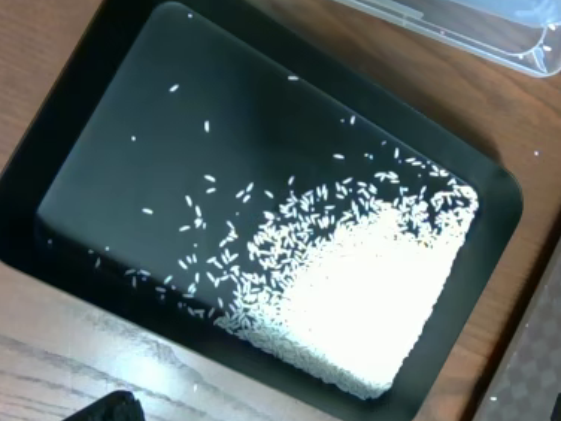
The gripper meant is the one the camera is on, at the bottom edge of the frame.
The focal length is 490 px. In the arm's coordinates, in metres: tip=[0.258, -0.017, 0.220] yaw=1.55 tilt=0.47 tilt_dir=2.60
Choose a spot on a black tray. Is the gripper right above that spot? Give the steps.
Black tray: at (60, 263)
Where the gripper would land: (259, 277)
Gap right in the picture: about -0.119 m
Gap up in the picture: about 0.011 m
Picture right, in the arm's axes = (cos(yaw), sin(yaw)) = (cos(1.55), sin(1.55)) = (0.021, 1.000)
Picture up, in the arm's axes = (-sin(yaw), cos(yaw)) = (-1.000, 0.021)
Move = gap right * picture right + gap up * picture up = -0.119 * (0.021, 1.000) + 0.011 * (-1.000, 0.021) = (-0.013, -0.119) m
New position = tip + move = (0.258, -0.017) + (-0.013, -0.119) = (0.245, -0.136) m
Distance to move = sqrt((-0.013)^2 + (-0.119)^2) = 0.120 m
Lined up (within 0.02 m)? 0.120 >= 0.02, so no
